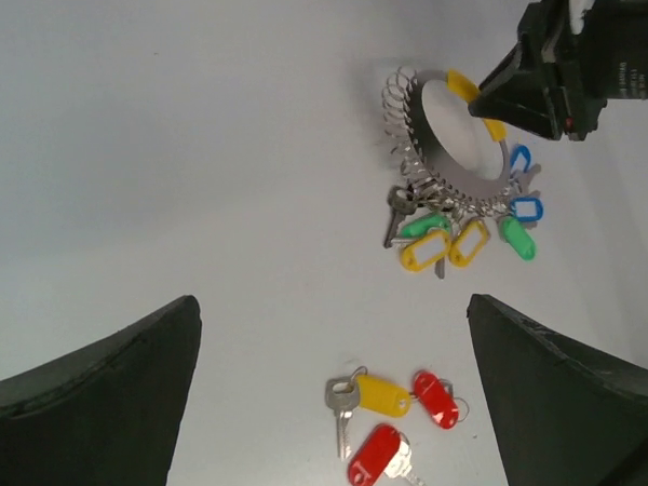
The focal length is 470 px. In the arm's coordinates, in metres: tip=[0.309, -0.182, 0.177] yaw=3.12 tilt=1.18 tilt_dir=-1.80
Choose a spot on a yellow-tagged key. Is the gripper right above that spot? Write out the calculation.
Yellow-tagged key: pixel (386, 399)
Spot straight below the gripper: (220, 336)
Offset right in the image: about 0.119 m
Offset up in the image: about -0.041 m
Image right, in the arm's axes = (cos(yaw), sin(yaw)) = (cos(3.12), sin(3.12)) = (-1.000, 0.022)
Image up, in the arm's axes = (-sin(yaw), cos(yaw)) = (-0.022, -1.000)
Move = offset right * image right + offset up * image up = 0.119 * (-1.000, 0.022) + (-0.041) * (-0.022, -1.000) = (-0.118, 0.044) m
Goal = tip + move = (0.309, -0.182) + (-0.118, 0.044) = (0.191, -0.138) m
Length of the move = sqrt((-0.118)^2 + 0.044^2) = 0.126 m
Lined up (within 0.02 m)? 0.126 >= 0.02, so no
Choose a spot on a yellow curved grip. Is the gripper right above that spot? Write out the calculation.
Yellow curved grip: pixel (459, 84)
Spot straight below the gripper: (220, 336)
Offset right in the image: about 0.166 m
Offset up in the image: about 0.198 m
Image right, in the arm's axes = (cos(yaw), sin(yaw)) = (cos(3.12), sin(3.12)) = (-1.000, 0.022)
Image up, in the arm's axes = (-sin(yaw), cos(yaw)) = (-0.022, -1.000)
Move = offset right * image right + offset up * image up = 0.166 * (-1.000, 0.022) + 0.198 * (-0.022, -1.000) = (-0.170, -0.194) m
Goal = tip + move = (0.309, -0.182) + (-0.170, -0.194) = (0.139, -0.376) m
Length of the move = sqrt((-0.170)^2 + (-0.194)^2) = 0.258 m
Lined up (within 0.02 m)? 0.258 >= 0.02, so no
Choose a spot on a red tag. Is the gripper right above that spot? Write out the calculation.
Red tag: pixel (436, 401)
Spot straight below the gripper: (220, 336)
Offset right in the image: about 0.164 m
Offset up in the image: about -0.044 m
Image right, in the arm's axes = (cos(yaw), sin(yaw)) = (cos(3.12), sin(3.12)) = (-1.000, 0.022)
Image up, in the arm's axes = (-sin(yaw), cos(yaw)) = (-0.022, -1.000)
Move = offset right * image right + offset up * image up = 0.164 * (-1.000, 0.022) + (-0.044) * (-0.022, -1.000) = (-0.163, 0.048) m
Goal = tip + move = (0.309, -0.182) + (-0.163, 0.048) = (0.146, -0.134) m
Length of the move = sqrt((-0.163)^2 + 0.048^2) = 0.170 m
Lined up (within 0.02 m)? 0.170 >= 0.02, so no
